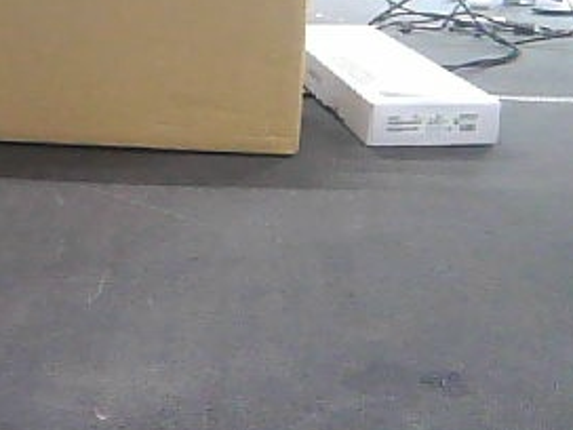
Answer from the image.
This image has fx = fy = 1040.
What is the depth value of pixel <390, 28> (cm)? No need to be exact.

205

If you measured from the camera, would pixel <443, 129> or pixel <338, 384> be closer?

pixel <338, 384>

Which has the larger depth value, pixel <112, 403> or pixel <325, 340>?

pixel <325, 340>

